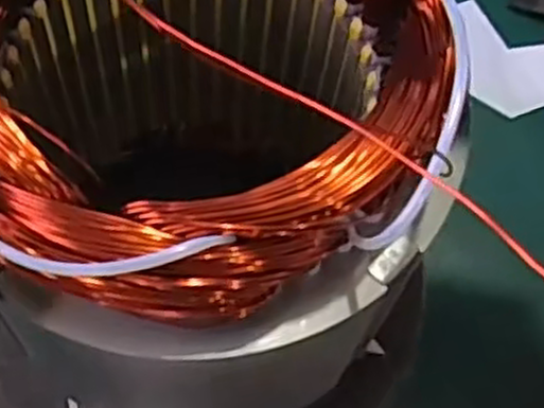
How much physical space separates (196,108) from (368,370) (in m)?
0.126

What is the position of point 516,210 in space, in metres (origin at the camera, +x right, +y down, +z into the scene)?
(0.111, 0.002, 0.392)

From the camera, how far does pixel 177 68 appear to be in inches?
12.35

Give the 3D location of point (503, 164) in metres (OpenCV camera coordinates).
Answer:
(0.107, -0.019, 0.399)

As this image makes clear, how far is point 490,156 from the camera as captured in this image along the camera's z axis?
15.80 inches

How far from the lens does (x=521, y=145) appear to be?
15.84 inches

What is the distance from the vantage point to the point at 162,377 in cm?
32.8

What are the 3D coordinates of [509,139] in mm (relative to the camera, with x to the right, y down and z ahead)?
(111, -31, 404)

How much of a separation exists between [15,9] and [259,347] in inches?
4.70

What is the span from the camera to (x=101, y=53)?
288 mm

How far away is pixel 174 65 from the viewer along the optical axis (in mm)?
312

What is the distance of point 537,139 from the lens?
1.325ft

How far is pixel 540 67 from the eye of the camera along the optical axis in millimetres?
419

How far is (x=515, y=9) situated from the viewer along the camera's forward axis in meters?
0.434
